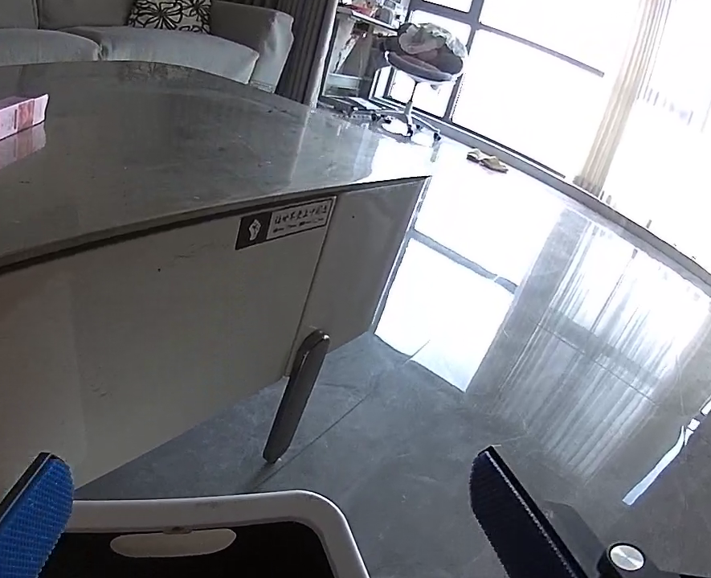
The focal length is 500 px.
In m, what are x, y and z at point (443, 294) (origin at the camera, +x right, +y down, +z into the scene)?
(0.240, 0.013, 1.345)

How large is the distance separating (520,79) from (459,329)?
3.205 m

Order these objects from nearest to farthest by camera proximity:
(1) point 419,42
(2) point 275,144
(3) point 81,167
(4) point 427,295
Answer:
(3) point 81,167 < (2) point 275,144 < (4) point 427,295 < (1) point 419,42

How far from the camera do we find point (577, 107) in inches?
135.14

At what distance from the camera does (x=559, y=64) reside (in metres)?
3.397

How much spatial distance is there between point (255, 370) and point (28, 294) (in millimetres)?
297

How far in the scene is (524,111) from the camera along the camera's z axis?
3.688 meters

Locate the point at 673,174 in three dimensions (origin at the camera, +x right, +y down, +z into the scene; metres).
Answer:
(2.413, -0.872, 3.076)

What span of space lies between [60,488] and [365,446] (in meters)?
0.704

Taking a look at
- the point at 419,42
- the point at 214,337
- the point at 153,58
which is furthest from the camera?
the point at 419,42

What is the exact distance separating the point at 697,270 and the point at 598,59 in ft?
5.658

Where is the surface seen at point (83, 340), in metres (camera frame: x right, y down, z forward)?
(-0.176, 0.032, 0.287)

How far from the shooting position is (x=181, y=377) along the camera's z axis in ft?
1.321

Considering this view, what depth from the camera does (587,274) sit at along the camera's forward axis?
1.977m

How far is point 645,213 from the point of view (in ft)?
10.814

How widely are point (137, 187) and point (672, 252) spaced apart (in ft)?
12.701

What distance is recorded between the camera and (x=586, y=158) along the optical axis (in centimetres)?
343.6

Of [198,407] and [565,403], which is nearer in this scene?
[198,407]

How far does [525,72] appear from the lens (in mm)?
3576

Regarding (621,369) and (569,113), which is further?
(569,113)

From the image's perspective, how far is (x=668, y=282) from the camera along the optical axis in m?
2.506

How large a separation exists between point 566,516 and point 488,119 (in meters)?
4.203

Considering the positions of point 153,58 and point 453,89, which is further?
point 453,89
